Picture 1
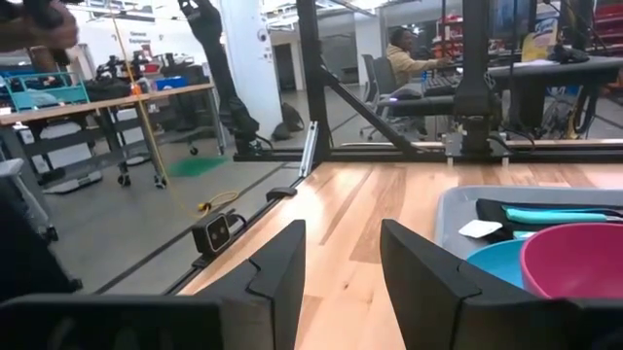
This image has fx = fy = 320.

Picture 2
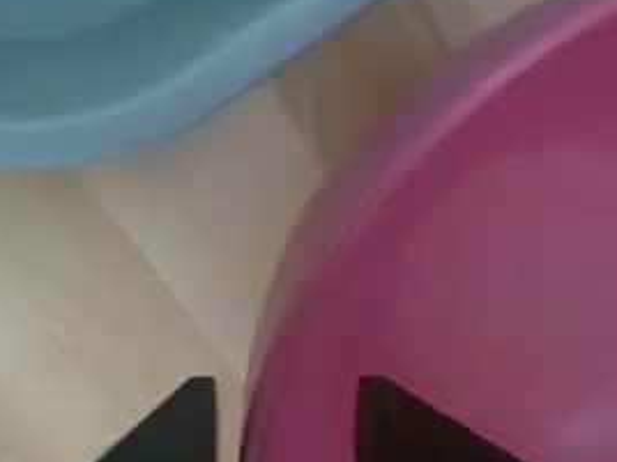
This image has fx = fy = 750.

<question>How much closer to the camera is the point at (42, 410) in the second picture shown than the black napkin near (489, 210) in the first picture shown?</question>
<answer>301 millimeters</answer>
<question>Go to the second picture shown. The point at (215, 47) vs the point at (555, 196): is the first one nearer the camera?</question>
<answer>Yes</answer>
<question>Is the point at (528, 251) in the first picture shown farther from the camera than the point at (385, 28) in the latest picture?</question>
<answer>Yes</answer>
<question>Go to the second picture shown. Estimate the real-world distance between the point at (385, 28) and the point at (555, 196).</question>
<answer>~52 millimeters</answer>
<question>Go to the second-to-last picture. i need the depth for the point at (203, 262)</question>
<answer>~448 millimeters</answer>
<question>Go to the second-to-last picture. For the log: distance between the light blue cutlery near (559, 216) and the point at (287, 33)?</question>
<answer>~4815 millimeters</answer>
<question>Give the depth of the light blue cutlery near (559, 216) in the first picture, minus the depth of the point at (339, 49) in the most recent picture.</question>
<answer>264 millimeters</answer>
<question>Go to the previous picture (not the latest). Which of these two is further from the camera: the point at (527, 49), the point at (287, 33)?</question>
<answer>The point at (287, 33)</answer>
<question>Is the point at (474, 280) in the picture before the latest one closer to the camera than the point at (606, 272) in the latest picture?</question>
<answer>Yes</answer>
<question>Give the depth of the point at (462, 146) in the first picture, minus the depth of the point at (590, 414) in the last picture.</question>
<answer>531 millimeters</answer>
